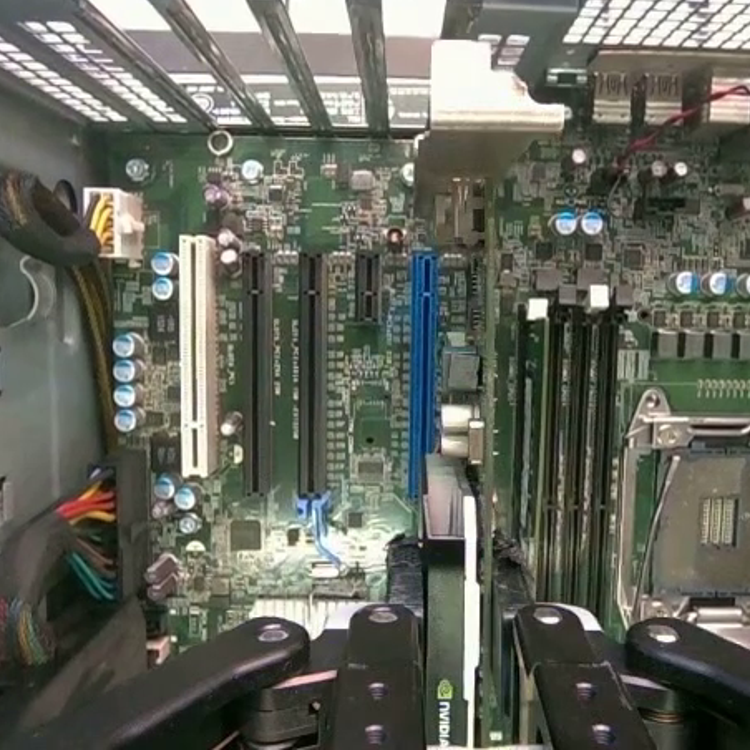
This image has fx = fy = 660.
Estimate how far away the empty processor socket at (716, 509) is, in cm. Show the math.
Real size: about 7.4 cm
Opposite edges: (715, 601), (718, 414)
Apparent size = sqrt((718 - 715)^2 + (601 - 414)^2) = 187 px
Depth = focal length * real size / apparent size = 660 * 7.4 / 187 = 26.1 cm
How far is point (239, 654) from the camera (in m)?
0.091
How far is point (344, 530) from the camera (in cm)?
24.8
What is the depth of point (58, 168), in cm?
21.5
